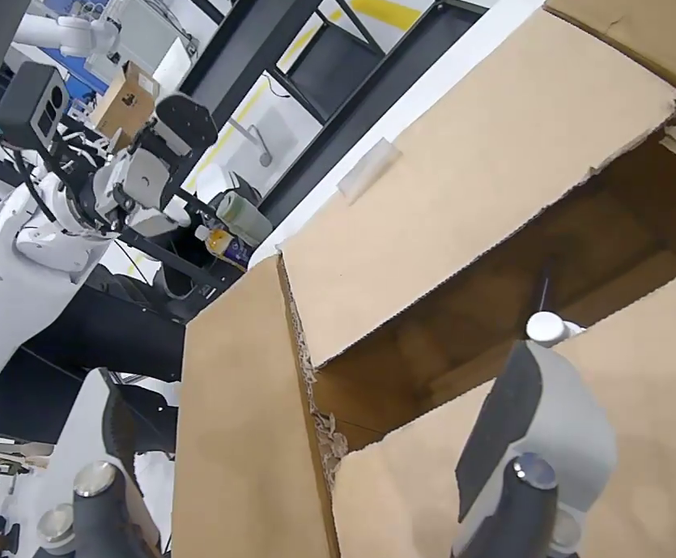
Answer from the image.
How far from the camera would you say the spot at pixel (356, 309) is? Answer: 24.3 cm
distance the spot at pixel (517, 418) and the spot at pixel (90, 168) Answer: 46.9 cm
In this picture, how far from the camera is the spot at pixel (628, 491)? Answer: 12.4 cm
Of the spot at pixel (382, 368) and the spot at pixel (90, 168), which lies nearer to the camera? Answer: The spot at pixel (382, 368)
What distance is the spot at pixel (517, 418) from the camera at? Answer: 8.3 cm
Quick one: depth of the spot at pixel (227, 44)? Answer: 84.1 cm
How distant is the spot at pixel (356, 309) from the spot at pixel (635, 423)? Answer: 14.9 cm
